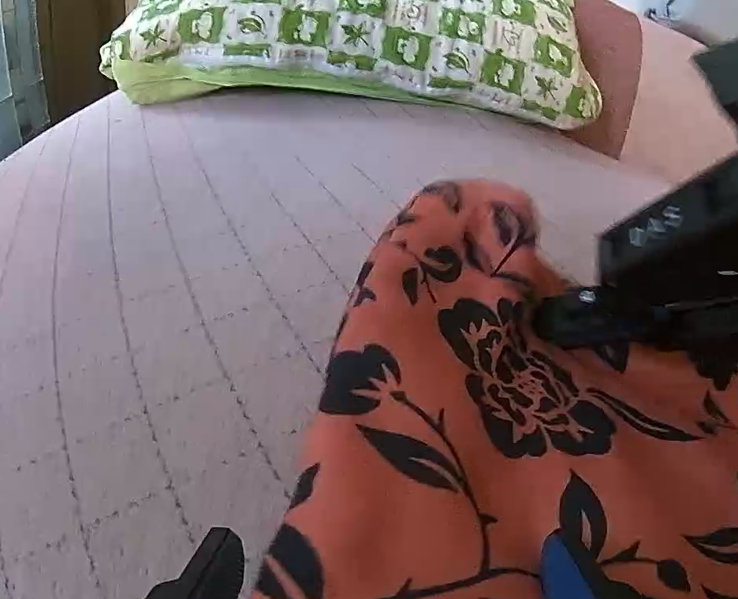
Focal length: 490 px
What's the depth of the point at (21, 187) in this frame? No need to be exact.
About 32 cm
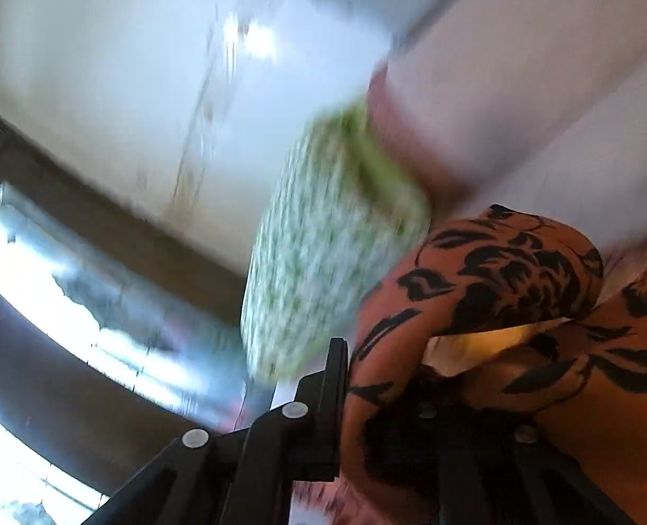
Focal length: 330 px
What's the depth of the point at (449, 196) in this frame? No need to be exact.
About 49 cm
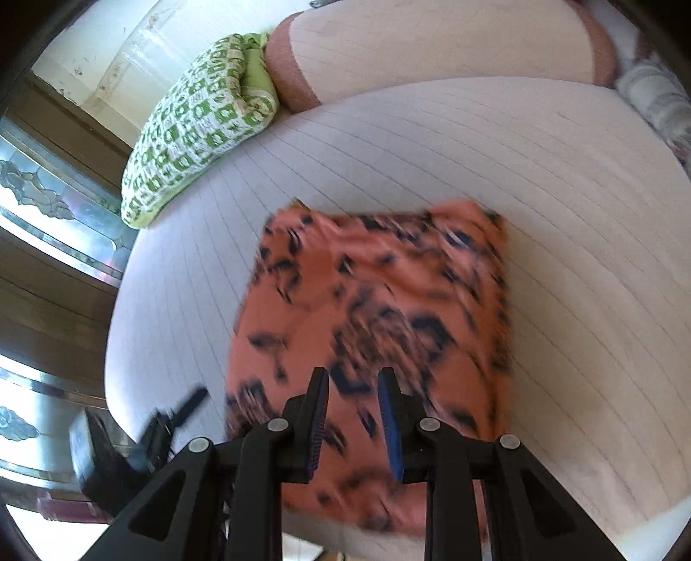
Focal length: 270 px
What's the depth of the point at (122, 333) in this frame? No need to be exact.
About 46 cm
